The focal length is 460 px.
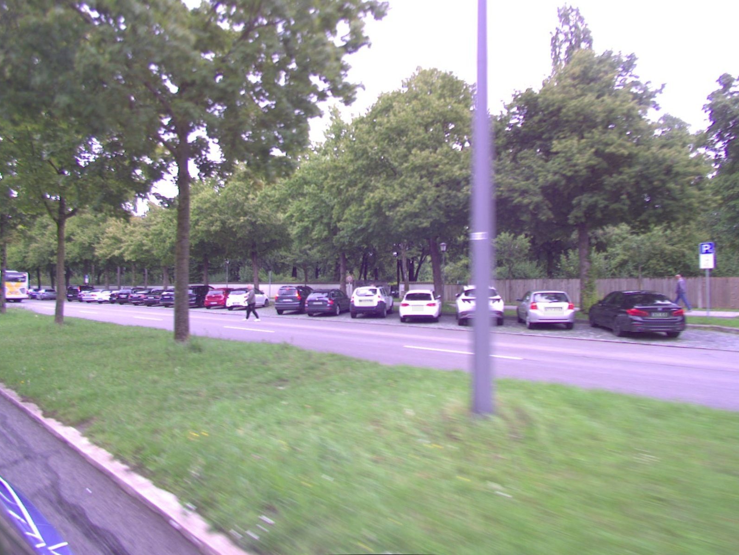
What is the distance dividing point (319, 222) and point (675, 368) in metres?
22.1

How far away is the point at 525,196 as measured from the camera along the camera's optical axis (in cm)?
1866

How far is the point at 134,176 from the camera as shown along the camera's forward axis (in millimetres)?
10827

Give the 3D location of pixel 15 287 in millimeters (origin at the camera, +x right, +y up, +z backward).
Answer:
(-36206, -1014, -48508)

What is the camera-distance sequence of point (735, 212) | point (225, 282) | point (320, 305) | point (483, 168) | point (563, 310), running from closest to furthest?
point (483, 168) → point (563, 310) → point (320, 305) → point (735, 212) → point (225, 282)

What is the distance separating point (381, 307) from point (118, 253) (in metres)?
36.1

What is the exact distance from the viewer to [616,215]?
18.2 meters

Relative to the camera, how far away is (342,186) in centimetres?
2531

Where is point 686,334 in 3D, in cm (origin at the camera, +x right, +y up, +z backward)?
(1053, -183, -1494)

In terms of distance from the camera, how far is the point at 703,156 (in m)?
16.3

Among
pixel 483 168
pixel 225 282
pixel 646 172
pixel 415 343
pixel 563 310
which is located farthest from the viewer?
pixel 225 282

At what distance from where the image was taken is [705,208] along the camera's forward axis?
1951 cm

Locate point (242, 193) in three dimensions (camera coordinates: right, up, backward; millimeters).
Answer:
(-9998, 6480, -36804)

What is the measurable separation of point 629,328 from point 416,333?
6829mm

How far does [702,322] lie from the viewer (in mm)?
16695

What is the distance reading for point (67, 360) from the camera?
26.0 ft

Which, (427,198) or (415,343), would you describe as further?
(427,198)

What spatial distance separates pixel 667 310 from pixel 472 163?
12797 mm

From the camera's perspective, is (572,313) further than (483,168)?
Yes

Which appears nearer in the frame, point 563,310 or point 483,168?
point 483,168

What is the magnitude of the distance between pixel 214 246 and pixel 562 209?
101 feet

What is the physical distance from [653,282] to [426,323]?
1692 centimetres

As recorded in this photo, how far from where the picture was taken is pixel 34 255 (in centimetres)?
6120
